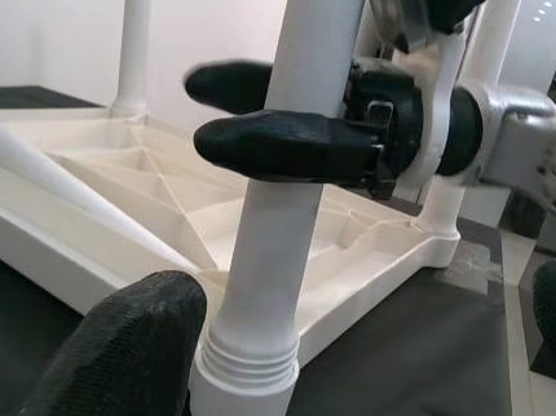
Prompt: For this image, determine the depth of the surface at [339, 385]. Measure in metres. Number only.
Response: 0.338

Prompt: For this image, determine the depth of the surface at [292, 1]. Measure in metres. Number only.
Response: 0.220

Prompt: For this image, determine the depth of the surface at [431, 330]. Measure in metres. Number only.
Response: 0.428

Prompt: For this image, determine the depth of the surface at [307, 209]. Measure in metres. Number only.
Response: 0.249

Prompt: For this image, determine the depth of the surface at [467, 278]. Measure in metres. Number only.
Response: 0.546

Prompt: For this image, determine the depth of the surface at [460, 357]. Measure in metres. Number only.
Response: 0.397

